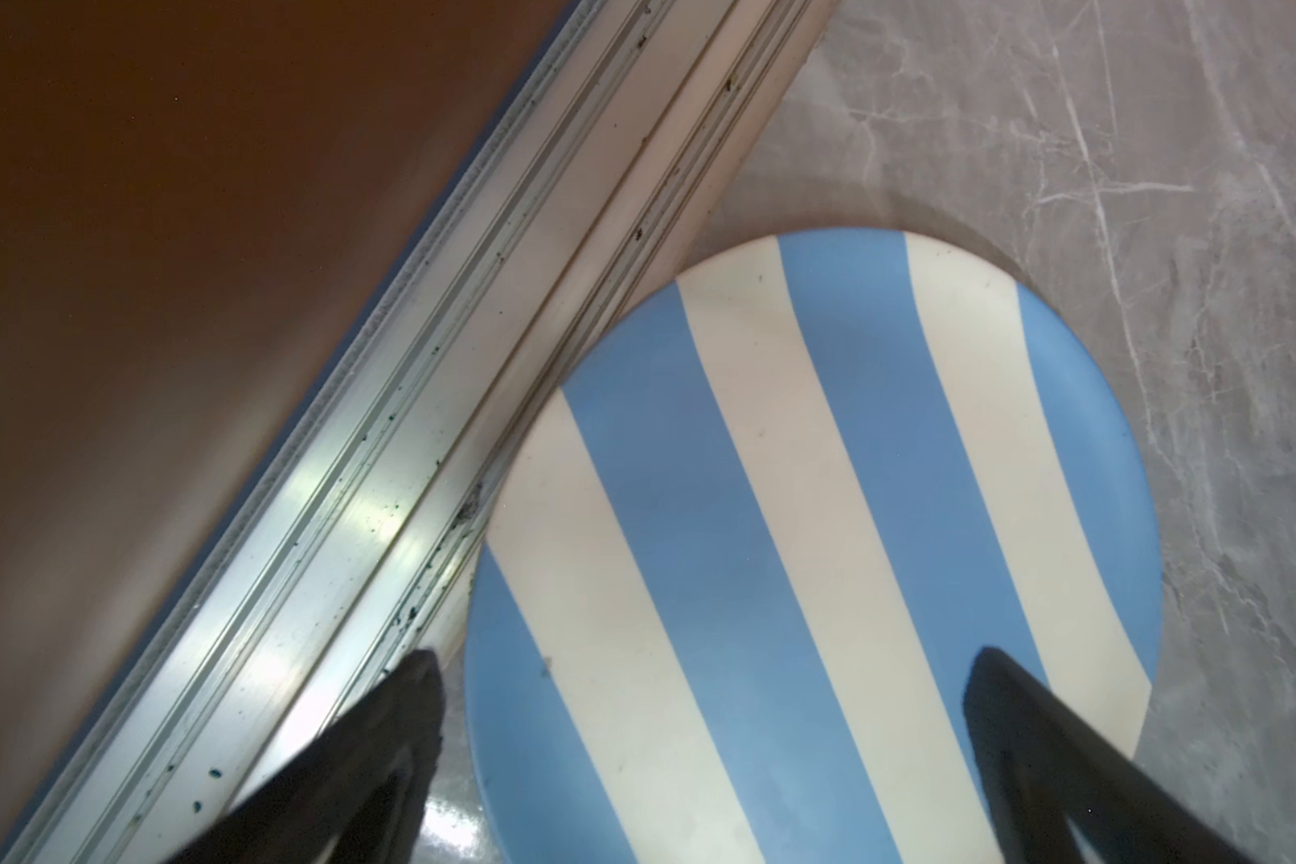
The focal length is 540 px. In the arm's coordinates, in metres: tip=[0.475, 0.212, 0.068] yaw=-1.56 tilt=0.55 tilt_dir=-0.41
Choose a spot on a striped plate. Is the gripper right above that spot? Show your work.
Striped plate: at (790, 524)
Spot straight below the gripper: (670, 590)
Error right in the image ~ 0.033 m
Error up in the image ~ 0.014 m
Image right, in the arm's axes = (cos(yaw), sin(yaw)) = (cos(-1.56), sin(-1.56)) = (0.011, -1.000)
Image up, in the arm's axes = (-sin(yaw), cos(yaw)) = (1.000, 0.011)
Move = error right * image right + error up * image up = 0.033 * (0.011, -1.000) + 0.014 * (1.000, 0.011) = (0.014, -0.033) m
New position = tip + move = (0.475, 0.212) + (0.014, -0.033) = (0.489, 0.179) m
Distance to move = sqrt(0.014**2 + (-0.033)**2) = 0.036 m
Lined up (within 0.02 m)? 0.036 >= 0.02, so no
